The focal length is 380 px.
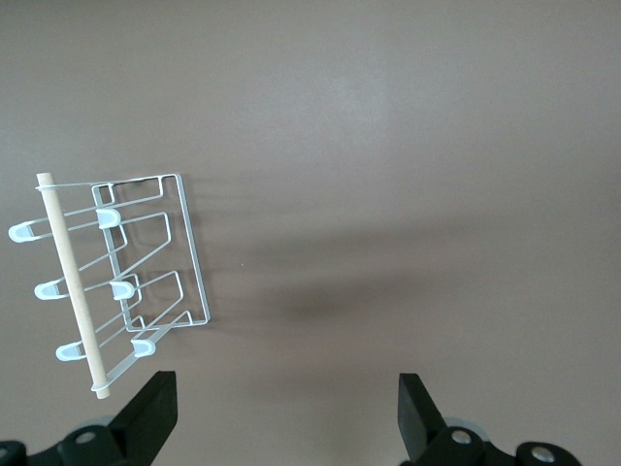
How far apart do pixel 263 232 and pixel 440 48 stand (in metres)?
0.333

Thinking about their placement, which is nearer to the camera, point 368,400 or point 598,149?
point 598,149

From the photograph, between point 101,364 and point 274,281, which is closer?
point 101,364

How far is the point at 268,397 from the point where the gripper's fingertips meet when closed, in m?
0.468

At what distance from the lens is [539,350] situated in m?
0.535

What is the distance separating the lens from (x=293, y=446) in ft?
1.972

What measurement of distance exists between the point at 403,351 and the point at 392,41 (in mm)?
426

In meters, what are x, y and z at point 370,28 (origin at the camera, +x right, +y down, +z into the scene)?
(0.072, -0.263, 0.472)

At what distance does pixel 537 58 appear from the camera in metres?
0.462

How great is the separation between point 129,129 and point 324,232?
30.9cm

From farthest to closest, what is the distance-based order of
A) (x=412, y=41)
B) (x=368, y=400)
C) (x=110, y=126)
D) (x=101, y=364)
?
(x=368, y=400)
(x=110, y=126)
(x=412, y=41)
(x=101, y=364)

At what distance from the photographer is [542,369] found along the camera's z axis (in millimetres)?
540

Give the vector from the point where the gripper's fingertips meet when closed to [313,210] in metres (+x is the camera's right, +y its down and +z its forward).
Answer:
(0.011, -0.100, 0.360)

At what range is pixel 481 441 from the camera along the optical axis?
3.93 inches

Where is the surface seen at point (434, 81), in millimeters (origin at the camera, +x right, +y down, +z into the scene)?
(154, -199, 477)

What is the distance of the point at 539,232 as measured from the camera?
19.80 inches

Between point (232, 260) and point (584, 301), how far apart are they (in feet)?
1.633

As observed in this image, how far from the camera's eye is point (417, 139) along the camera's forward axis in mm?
493

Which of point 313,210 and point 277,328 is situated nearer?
point 313,210

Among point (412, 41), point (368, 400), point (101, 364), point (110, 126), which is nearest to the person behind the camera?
point (101, 364)

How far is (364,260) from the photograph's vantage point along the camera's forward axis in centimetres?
53.2

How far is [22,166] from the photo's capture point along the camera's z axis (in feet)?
1.800

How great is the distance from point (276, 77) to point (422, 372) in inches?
18.38

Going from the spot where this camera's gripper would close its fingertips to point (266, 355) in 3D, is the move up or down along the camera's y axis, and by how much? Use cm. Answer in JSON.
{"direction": "down", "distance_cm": 11.9}

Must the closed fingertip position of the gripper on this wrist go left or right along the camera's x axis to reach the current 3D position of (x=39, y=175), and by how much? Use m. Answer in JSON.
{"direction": "left", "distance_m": 0.263}

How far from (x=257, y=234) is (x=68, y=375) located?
40.4 cm

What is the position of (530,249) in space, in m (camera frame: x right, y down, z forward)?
(0.295, 0.017, 0.509)
